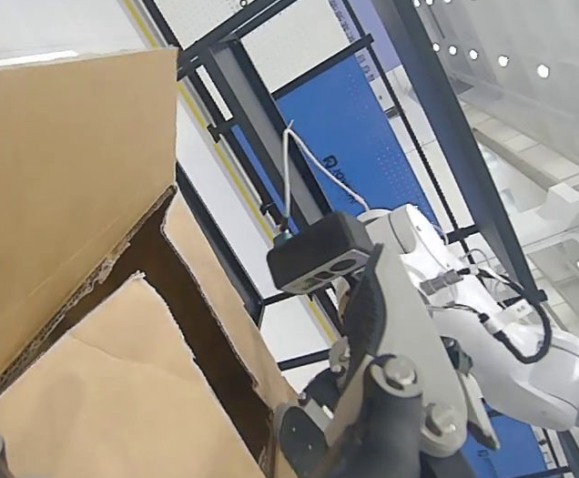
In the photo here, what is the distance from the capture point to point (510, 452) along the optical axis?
3.747 metres

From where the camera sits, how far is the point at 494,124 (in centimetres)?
628.7

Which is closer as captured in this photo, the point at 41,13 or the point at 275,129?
the point at 275,129

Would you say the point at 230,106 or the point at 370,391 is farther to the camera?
the point at 230,106

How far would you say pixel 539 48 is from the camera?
5610 mm

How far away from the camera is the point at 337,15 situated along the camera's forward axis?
109.48 inches

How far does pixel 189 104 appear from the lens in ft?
9.718

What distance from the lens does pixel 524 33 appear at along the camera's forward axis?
564.5 cm

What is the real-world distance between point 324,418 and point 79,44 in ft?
7.074

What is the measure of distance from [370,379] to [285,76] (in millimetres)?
3069

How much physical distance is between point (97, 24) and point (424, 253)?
2383 millimetres

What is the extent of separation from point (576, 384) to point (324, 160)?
8.823ft

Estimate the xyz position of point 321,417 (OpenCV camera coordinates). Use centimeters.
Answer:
(2.3, 13.0, 33.8)

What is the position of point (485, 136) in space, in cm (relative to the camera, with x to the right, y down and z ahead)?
(239.6, -129.2, 622.9)

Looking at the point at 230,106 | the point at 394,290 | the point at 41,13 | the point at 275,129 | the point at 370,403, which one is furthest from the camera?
the point at 41,13

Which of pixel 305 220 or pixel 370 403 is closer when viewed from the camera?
pixel 370 403

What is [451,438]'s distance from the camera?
93mm

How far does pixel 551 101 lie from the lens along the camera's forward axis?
5968 mm

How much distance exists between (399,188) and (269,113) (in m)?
2.170

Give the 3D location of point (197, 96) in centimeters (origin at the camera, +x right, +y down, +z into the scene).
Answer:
(-65.7, -105.8, 315.7)

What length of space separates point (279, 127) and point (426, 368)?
3.871ft

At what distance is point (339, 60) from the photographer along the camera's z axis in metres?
2.891

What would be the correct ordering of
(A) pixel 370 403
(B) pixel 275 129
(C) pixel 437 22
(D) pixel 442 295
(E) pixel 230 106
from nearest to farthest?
(A) pixel 370 403, (D) pixel 442 295, (E) pixel 230 106, (B) pixel 275 129, (C) pixel 437 22
